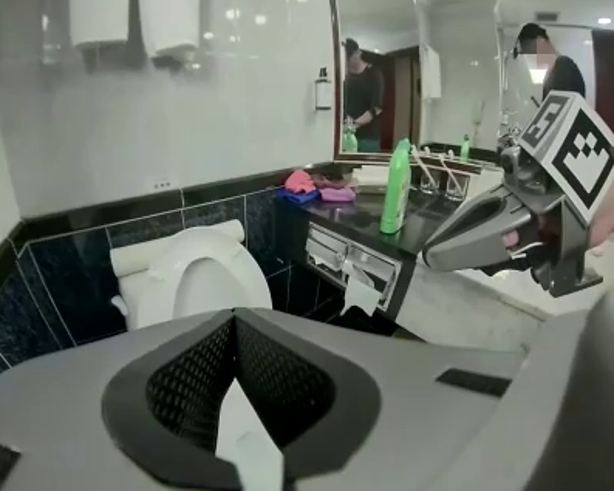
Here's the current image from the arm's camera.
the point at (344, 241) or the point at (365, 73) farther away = the point at (365, 73)
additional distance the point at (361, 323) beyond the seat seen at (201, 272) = 88.3cm
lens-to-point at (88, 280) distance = 50.3cm
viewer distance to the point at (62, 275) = 43.9cm
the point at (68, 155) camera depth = 33.8cm
